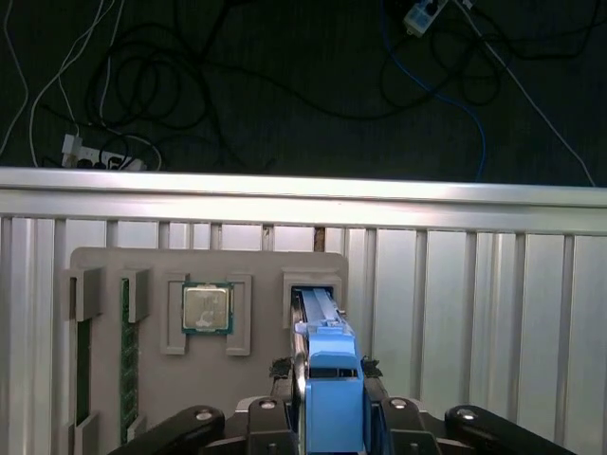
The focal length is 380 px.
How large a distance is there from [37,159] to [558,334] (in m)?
1.31

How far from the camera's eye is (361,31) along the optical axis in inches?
42.77

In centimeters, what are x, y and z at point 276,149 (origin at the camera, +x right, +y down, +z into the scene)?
(-7.8, -24.1, 109.2)

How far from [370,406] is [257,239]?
0.596ft

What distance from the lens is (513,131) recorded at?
1108mm

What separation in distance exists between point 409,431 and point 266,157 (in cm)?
104.0

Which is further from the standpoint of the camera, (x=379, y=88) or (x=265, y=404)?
(x=379, y=88)

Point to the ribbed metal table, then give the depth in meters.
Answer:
[473,285], 0.292 meters

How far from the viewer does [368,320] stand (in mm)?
290

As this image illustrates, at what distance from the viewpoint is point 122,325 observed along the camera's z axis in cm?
25.1

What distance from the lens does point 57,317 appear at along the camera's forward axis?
28.2cm

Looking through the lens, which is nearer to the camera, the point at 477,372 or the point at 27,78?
the point at 477,372

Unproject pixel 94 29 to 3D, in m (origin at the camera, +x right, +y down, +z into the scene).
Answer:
(-0.609, -0.590, 1.082)

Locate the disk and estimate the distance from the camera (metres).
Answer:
(322, 327), 0.153 metres

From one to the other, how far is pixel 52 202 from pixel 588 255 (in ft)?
1.37

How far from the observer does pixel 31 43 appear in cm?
108.8

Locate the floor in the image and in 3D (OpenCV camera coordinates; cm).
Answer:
[303, 57], at (0.2, -50.7, 108.4)

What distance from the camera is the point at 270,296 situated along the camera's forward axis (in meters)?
0.28

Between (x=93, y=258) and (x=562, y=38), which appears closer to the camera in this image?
(x=93, y=258)

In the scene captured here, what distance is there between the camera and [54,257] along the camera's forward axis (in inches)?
11.04
